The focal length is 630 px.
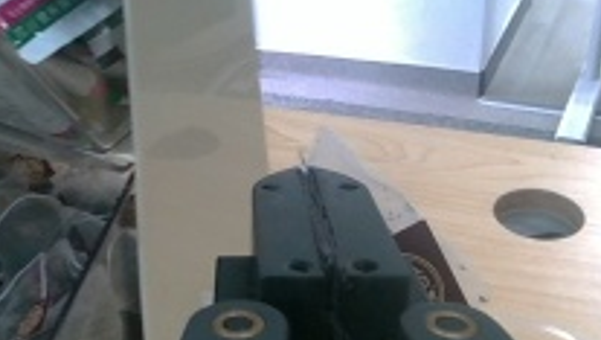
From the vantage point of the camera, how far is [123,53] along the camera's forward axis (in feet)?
0.718

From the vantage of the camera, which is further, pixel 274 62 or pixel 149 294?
pixel 274 62

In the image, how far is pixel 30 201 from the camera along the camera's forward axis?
11.14 inches

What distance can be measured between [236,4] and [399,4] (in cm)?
160.6

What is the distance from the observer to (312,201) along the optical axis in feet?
0.365

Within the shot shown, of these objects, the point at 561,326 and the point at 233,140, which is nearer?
the point at 233,140

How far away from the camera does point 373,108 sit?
6.045 ft

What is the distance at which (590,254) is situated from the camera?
35.2 cm

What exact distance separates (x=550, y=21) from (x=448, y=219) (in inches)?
79.49

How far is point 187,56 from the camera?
24.1 cm

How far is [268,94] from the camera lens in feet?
6.459

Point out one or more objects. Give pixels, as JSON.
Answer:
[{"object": "thin clear tea sachet", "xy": [419, 265]}]

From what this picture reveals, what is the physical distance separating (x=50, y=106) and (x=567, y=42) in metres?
2.089

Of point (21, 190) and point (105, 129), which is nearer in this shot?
point (105, 129)

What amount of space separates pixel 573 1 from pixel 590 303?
2.250 metres

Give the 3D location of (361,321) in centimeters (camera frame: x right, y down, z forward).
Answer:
(0.7, 1.9, 8.0)

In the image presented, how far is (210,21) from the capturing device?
0.830 feet

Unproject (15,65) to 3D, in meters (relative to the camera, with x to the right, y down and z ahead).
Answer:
(-0.089, -0.033, 0.190)
